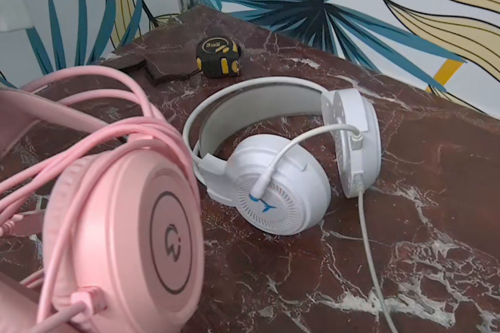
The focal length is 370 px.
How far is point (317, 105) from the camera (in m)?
0.452
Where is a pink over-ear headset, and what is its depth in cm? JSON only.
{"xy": [119, 225], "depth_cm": 17.1}
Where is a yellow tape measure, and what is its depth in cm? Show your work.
Pixel: (218, 53)
Edge pixels: (196, 57), (240, 57)
Apparent size = 240 − 196 = 44 px
Physical size ≈ 6.2 cm
Depth = focal length × physical size ÷ apparent size = 370 × 6.2 ÷ 44 = 52.1 cm
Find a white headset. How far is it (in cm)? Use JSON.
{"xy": [270, 181], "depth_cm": 29.3}
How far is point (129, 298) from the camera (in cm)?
17.0
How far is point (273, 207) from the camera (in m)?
0.327
